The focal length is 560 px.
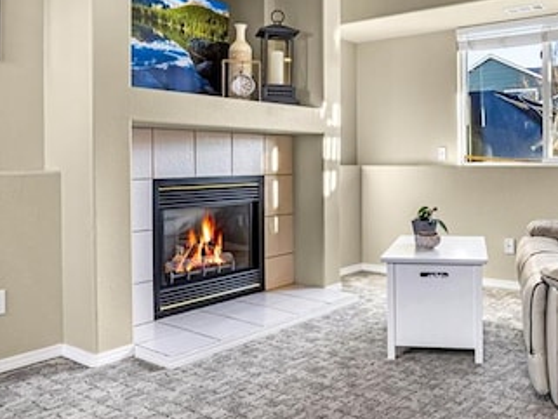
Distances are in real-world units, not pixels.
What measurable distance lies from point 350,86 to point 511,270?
90.3 inches

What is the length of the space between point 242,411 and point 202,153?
207 centimetres

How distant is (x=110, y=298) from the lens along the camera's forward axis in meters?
3.11

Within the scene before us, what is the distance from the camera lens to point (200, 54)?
410cm

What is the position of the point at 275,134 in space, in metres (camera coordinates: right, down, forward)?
(-0.01, -0.59, 4.45)

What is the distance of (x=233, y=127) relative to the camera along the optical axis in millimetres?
3729

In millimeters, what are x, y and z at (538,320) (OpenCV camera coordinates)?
(1070, 466, 2194)

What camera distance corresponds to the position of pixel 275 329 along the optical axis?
350 centimetres

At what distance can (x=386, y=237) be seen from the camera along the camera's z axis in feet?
16.5

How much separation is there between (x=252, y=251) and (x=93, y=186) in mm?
1693

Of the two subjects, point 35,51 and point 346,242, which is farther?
point 346,242

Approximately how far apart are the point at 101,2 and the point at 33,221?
3.82 feet

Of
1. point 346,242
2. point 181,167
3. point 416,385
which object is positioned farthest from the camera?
point 346,242

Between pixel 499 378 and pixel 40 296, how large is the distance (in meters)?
2.35

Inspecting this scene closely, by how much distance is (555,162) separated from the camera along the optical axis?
409 cm

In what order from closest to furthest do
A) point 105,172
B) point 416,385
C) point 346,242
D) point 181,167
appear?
point 416,385, point 105,172, point 181,167, point 346,242

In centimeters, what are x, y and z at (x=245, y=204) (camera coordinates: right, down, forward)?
(-23, -5, 439)

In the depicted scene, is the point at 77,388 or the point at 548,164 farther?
the point at 548,164

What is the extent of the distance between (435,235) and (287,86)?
1.77m

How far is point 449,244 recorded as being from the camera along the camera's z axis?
313cm

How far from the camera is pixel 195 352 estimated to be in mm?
3168

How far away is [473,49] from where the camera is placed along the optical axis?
4494mm

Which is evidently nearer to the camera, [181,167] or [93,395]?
[93,395]
